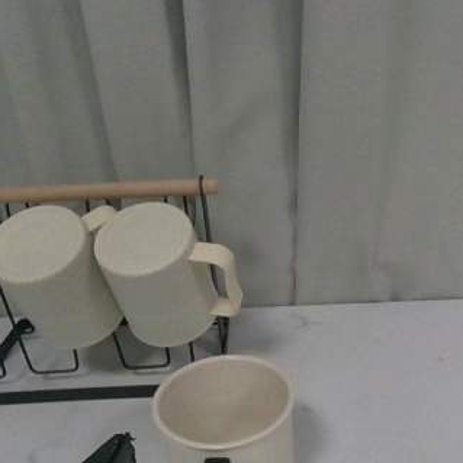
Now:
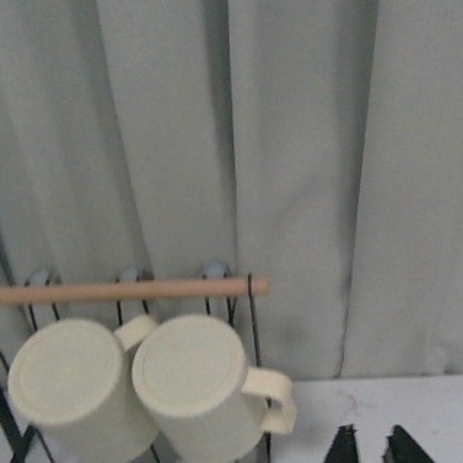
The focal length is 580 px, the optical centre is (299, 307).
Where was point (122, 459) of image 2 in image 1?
[87, 342]
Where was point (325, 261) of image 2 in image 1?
[273, 180]
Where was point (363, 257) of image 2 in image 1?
[305, 174]
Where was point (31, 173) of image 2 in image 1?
[12, 88]
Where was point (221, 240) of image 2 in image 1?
[179, 156]
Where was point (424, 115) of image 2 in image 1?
[348, 36]
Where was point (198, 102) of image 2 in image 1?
[156, 23]
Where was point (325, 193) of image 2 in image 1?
[270, 114]
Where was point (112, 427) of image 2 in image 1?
[76, 296]
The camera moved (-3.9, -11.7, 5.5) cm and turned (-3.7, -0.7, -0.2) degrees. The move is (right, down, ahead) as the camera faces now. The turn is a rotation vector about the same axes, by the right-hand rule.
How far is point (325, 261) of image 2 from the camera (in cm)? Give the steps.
Match in image 1: (273, 180)
Lens distortion: small
Without the rotation = (273, 180) rotated by (3.7, 0.7, 0.2) degrees = (280, 140)
Disparity in y = 140 - 261 = -121 px
Pixels from centre = 140 - 307 = -167 px
Depth = (focal length × move down - pixels from centre × move ahead) / disparity = (580 × (-11.7) - (-167) × 5.5) / (-121) = (-6786 - (-918.5)) / (-121) = -5867.5 / (-121) = 48.5 cm
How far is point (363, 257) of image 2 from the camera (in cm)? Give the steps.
Match in image 1: (305, 174)
Lens distortion: small
Without the rotation = (305, 174) rotated by (3.7, 0.7, 0.2) degrees = (313, 134)
Disparity in y = 134 - 257 = -123 px
Pixels from centre = 134 - 307 = -173 px
Depth = (focal length × move down - pixels from centre × move ahead) / disparity = (580 × (-11.7) - (-173) × 5.5) / (-123) = (-6786 - (-951.5)) / (-123) = -5834.5 / (-123) = 47.4 cm
